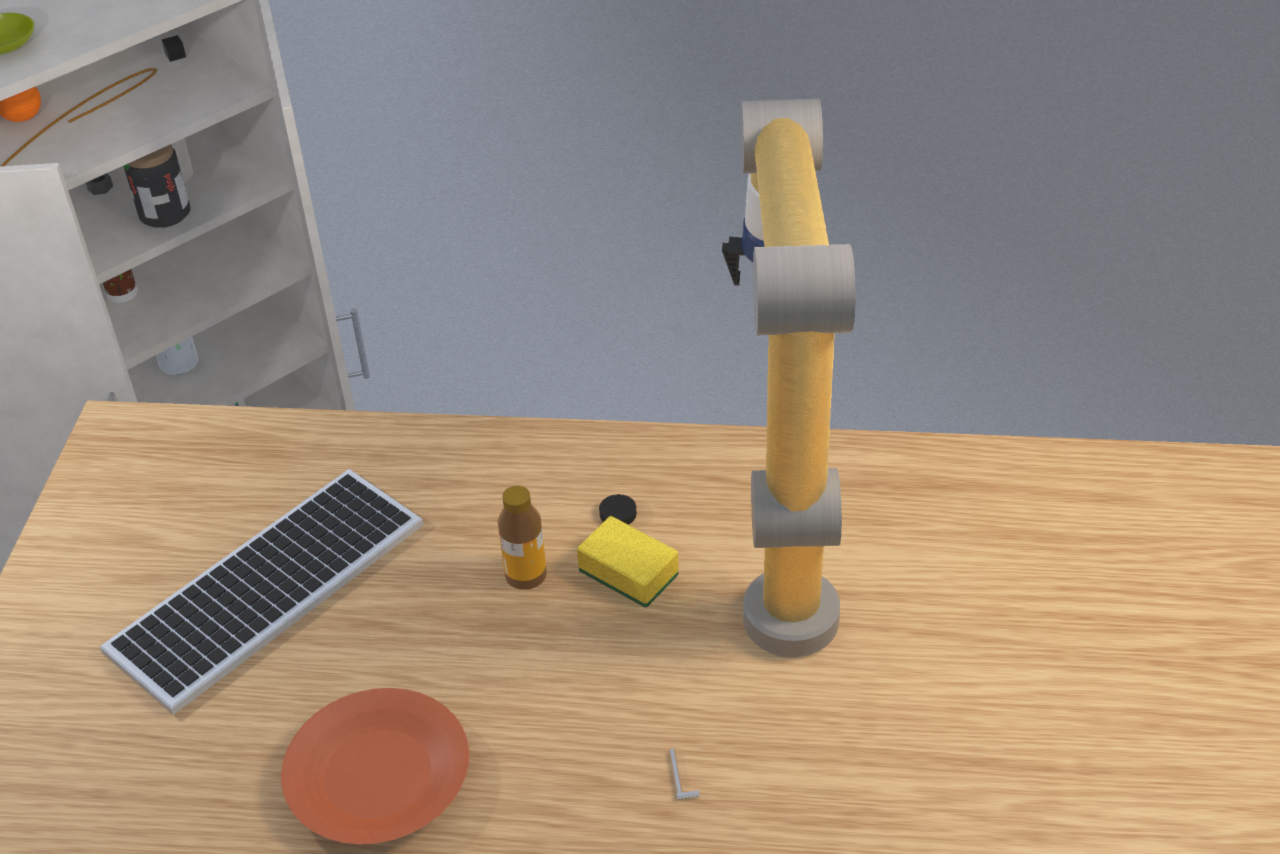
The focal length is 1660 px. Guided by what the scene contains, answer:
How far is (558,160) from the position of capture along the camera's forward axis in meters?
3.914

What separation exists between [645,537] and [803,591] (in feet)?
0.693

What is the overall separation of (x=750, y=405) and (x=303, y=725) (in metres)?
1.694

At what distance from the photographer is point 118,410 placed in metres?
2.106

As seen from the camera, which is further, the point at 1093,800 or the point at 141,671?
the point at 141,671

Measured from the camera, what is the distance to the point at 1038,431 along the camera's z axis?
3.186 metres

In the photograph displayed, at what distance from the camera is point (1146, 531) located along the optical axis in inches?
74.48

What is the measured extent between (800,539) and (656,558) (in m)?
0.224

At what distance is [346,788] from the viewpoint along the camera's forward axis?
1672 millimetres

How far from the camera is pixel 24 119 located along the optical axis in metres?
2.686

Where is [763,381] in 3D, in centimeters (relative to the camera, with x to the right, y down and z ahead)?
(24.6, -9.1, 331.9)

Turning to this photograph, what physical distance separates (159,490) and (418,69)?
96.25 inches

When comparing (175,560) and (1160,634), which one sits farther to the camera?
(175,560)

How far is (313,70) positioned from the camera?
167.33 inches

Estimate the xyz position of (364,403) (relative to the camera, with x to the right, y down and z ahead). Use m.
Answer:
(-0.549, -0.047, 3.314)

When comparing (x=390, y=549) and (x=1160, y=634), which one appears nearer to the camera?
(x=1160, y=634)

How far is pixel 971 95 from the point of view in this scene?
4053 mm
